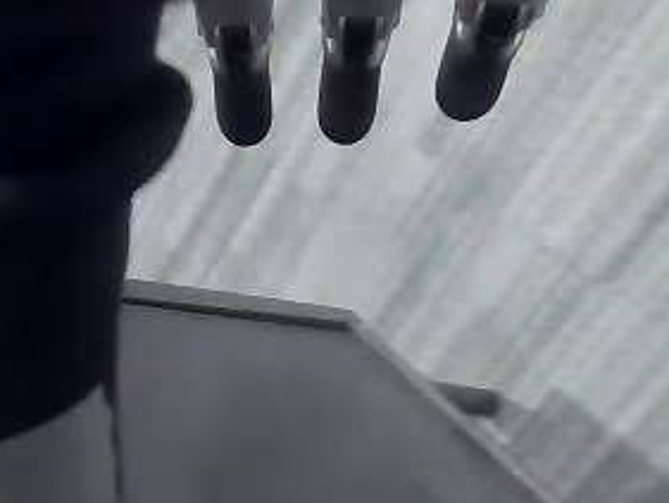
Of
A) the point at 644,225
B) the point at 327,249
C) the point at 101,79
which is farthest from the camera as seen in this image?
the point at 327,249

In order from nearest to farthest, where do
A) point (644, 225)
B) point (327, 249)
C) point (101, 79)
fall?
point (101, 79) → point (644, 225) → point (327, 249)

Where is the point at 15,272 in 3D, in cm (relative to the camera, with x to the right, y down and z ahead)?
(-2.3, 0.1, 5.0)

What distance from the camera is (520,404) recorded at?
0.651m

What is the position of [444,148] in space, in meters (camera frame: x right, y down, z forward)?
(0.107, -0.101, 0.740)

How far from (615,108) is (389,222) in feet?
0.752

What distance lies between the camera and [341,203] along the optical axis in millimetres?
805

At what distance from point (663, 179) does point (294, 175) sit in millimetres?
388

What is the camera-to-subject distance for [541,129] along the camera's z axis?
0.685 meters

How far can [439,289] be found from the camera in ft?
2.358

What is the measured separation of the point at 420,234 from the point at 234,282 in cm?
25.8

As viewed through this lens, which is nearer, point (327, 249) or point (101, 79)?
point (101, 79)

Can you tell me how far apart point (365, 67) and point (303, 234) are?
66.2 cm

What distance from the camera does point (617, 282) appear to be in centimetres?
62.3

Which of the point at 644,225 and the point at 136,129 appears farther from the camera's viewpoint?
the point at 644,225

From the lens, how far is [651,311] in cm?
60.5

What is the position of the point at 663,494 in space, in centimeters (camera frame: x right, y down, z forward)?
(25.1, 18.8, 57.4)

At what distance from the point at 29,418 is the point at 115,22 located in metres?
0.033

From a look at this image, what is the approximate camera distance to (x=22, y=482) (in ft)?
0.197

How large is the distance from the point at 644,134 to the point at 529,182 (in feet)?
0.317

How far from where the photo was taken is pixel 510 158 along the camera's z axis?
2.282ft

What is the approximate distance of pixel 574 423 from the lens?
62.1 cm

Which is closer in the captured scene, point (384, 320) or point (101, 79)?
point (101, 79)
